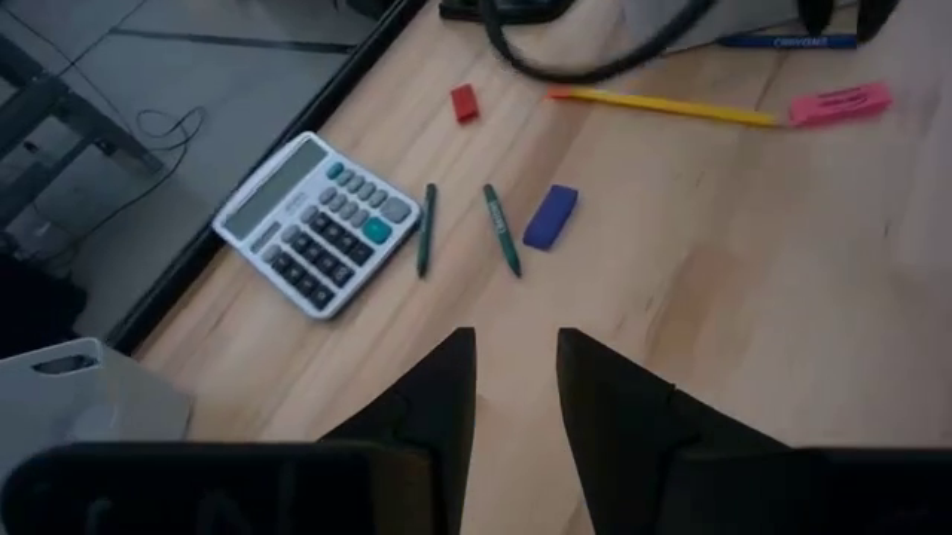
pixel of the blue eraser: (551, 216)
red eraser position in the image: (464, 101)
